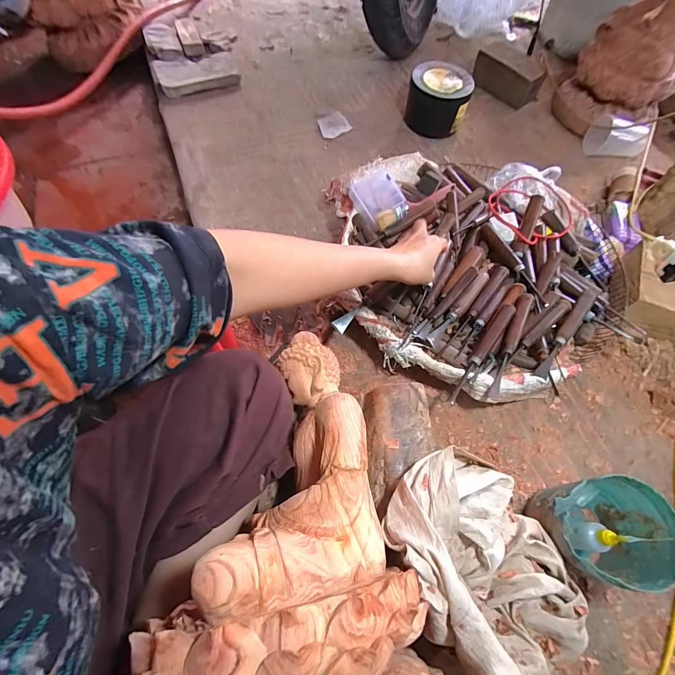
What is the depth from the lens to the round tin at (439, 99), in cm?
80.2
